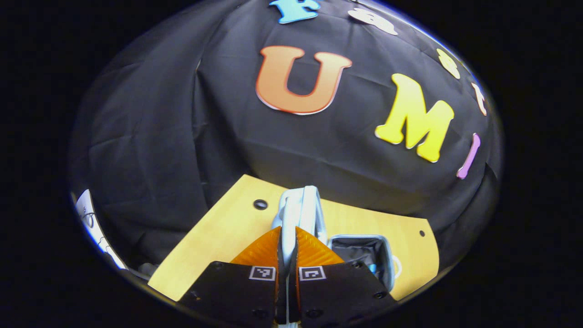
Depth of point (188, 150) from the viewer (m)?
0.447 m

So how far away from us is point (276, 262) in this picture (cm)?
7.1 cm

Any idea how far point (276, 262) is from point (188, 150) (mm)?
554 mm

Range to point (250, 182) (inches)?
21.6 in

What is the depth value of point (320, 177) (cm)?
52.7 cm

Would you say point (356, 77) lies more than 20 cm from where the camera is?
yes

